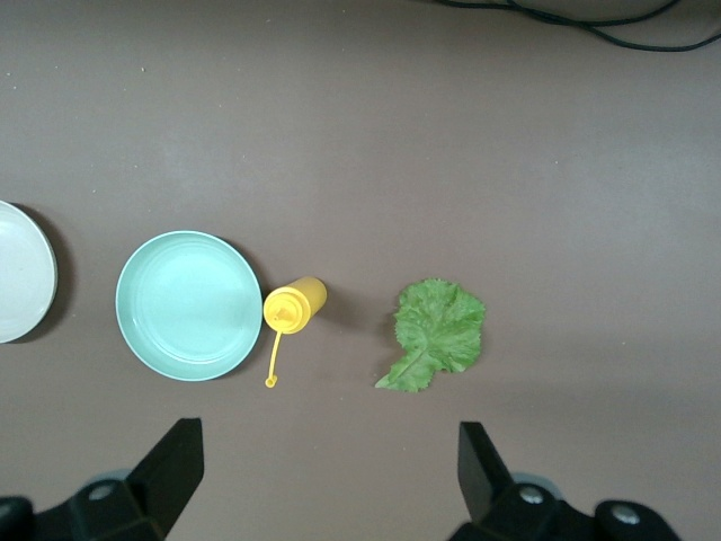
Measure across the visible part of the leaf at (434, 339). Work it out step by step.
Actual size: about 14.0 cm
Opposite edges: (422, 387), (450, 283)
Size in the image = sqrt((450 - 422)^2 + (387 - 283)^2) = 108 px
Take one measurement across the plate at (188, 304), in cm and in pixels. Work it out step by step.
Actual size: about 19.6 cm
Opposite edges: (189, 231), (189, 380)
Size in the image = 380 - 231 = 149 px
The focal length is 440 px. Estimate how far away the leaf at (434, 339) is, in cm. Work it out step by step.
Distance = focal length * actual size / size in the image = 440 * 14.0 / 108 = 57.0 cm
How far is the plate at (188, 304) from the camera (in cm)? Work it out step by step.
Distance = focal length * actual size / size in the image = 440 * 19.6 / 149 = 57.9 cm
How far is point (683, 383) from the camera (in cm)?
54.9
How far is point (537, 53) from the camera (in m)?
0.528
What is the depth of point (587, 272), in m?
0.546
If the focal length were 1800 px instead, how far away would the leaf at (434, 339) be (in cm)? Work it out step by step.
Distance = focal length * actual size / size in the image = 1800 * 14.0 / 108 = 233.3 cm
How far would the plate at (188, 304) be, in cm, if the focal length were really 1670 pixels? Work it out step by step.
Distance = focal length * actual size / size in the image = 1670 * 19.6 / 149 = 219.7 cm
